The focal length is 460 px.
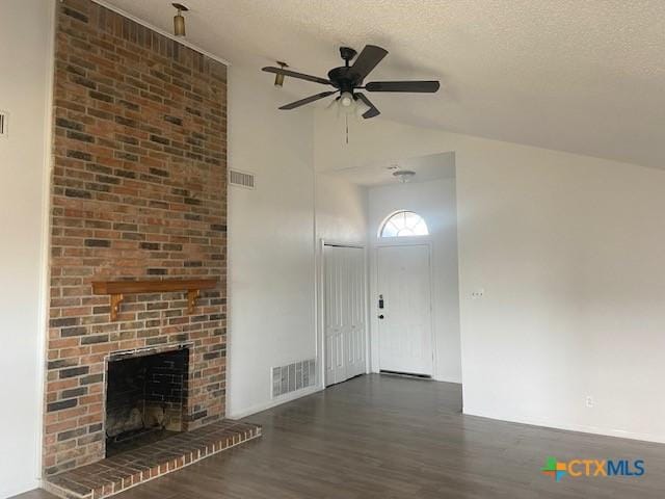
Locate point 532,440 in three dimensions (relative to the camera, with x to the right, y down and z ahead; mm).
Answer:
(1798, 1714, 4113)

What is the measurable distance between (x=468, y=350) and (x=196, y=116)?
3679 mm

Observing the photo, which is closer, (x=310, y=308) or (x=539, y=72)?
(x=539, y=72)

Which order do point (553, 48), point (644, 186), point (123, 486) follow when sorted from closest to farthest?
point (553, 48)
point (123, 486)
point (644, 186)

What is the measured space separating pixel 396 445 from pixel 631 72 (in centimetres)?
326

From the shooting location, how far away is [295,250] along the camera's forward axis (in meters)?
5.68

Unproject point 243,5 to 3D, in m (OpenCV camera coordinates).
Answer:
(-0.60, -1.65, 3.10)

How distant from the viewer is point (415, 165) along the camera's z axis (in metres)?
5.71

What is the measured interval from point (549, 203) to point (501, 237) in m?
0.56

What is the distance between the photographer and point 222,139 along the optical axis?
4738 millimetres

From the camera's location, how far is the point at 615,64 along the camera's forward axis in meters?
2.17

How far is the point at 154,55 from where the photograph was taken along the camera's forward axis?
13.4ft

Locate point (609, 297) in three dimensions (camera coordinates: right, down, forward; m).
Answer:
(2.56, 0.45, 4.23)

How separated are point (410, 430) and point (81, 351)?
2952 millimetres

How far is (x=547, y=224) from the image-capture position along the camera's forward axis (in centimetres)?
455

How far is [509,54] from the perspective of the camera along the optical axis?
7.94ft

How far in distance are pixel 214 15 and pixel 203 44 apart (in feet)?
2.93

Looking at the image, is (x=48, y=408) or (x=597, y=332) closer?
(x=48, y=408)

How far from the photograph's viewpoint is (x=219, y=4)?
3238 mm

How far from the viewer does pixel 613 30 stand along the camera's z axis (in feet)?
6.20

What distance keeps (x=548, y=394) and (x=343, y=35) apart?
149 inches

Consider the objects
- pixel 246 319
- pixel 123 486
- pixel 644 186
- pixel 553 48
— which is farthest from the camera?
pixel 246 319

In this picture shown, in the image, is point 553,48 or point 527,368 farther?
point 527,368
